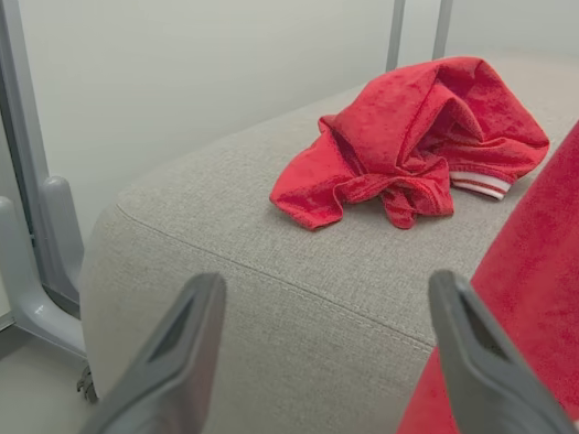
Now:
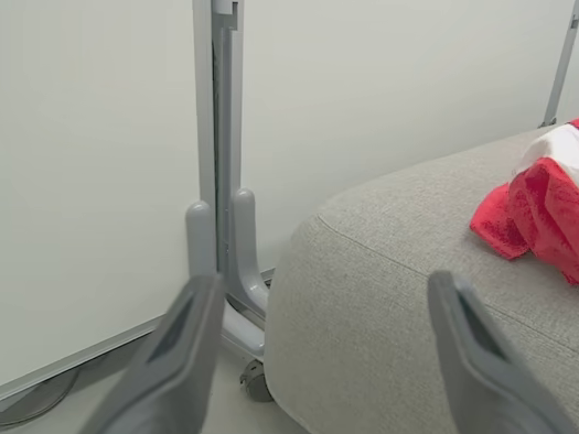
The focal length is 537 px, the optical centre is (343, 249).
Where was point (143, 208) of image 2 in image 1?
out of view
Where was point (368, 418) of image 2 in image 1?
hidden
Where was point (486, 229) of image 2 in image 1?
[286, 200]
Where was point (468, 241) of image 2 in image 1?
[270, 215]
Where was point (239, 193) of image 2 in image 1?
[49, 182]
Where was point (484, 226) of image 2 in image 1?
[284, 197]
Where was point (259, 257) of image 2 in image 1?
[88, 249]
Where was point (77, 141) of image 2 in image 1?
out of view
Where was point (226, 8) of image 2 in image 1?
out of view
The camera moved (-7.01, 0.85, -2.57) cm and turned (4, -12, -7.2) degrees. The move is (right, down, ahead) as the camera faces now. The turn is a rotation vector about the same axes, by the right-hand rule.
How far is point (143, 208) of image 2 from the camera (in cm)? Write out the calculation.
Match in image 1: out of view, so can't triangulate
Depth by eye ≈ 69.0 cm
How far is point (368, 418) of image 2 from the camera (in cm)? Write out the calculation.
Match in image 1: hidden, so can't triangulate
Depth by eye ≈ 47.9 cm
